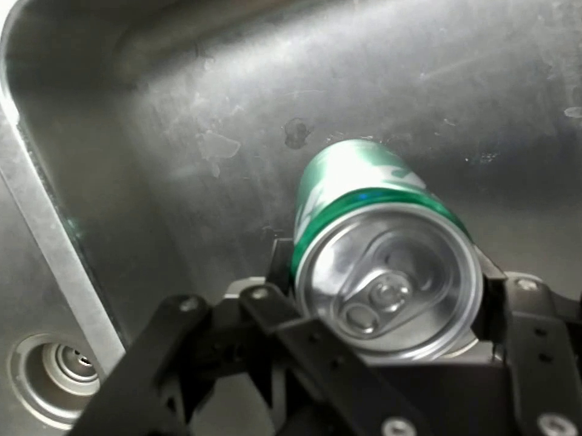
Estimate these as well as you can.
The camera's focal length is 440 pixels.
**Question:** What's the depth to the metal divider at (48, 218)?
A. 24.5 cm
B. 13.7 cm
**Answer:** A.

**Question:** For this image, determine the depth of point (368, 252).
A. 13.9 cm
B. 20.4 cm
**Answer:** A.

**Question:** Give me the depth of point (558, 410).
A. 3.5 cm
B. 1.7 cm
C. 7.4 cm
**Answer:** C.

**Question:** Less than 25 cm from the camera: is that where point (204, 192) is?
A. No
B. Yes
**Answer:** A.

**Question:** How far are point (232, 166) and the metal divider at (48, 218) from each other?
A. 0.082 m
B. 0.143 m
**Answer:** B.

